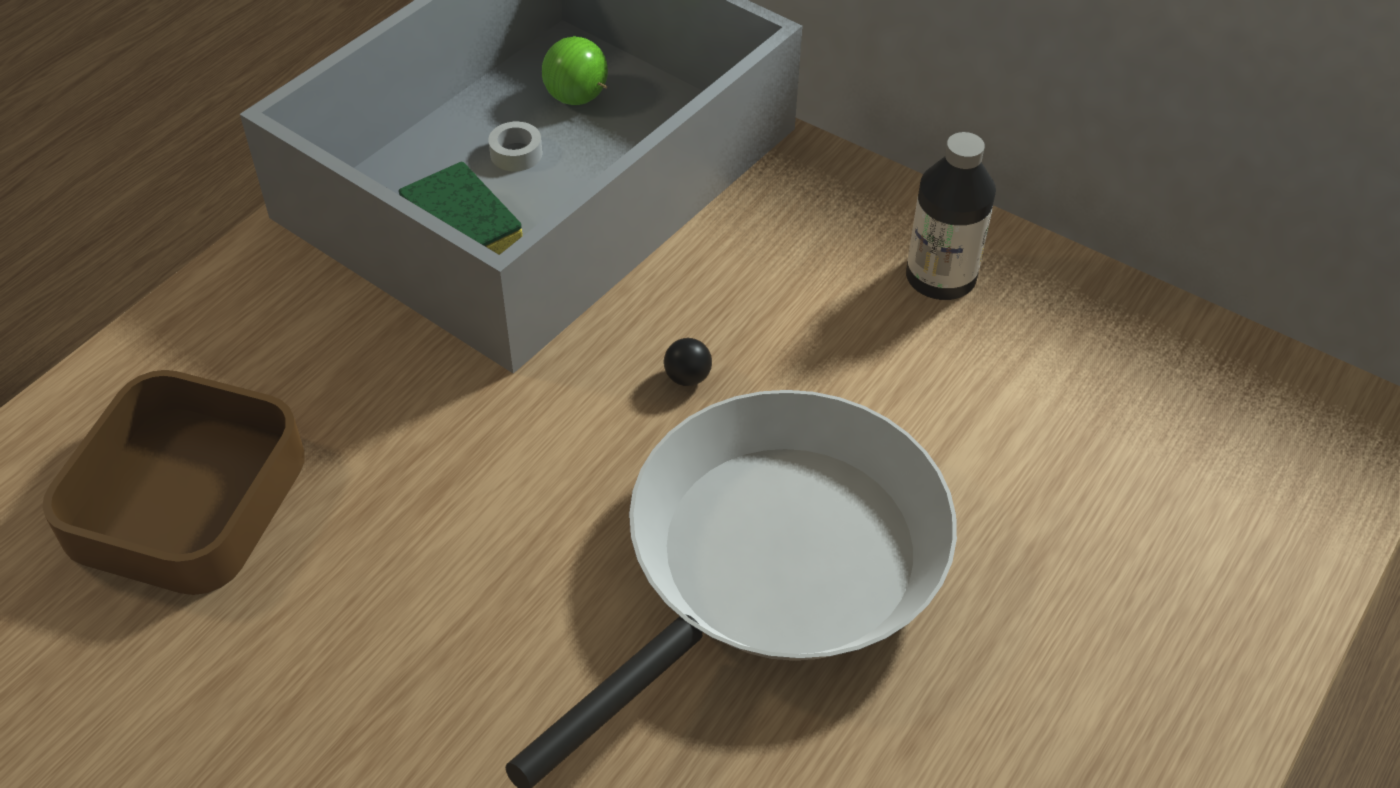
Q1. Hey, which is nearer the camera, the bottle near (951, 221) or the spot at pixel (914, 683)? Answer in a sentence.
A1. The spot at pixel (914, 683) is nearer.

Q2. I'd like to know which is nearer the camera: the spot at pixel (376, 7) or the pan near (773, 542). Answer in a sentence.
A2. The pan near (773, 542) is nearer the lens.

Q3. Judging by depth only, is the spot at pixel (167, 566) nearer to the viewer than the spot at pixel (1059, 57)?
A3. yes

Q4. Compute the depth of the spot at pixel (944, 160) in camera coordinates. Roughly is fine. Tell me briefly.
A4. Looks like 1229 millimetres.

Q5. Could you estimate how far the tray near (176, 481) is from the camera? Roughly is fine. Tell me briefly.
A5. 1170 millimetres.

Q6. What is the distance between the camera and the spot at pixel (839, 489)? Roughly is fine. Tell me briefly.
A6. About 1170 millimetres from the camera.

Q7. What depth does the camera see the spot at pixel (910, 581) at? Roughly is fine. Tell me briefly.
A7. Depth: 1115 millimetres.

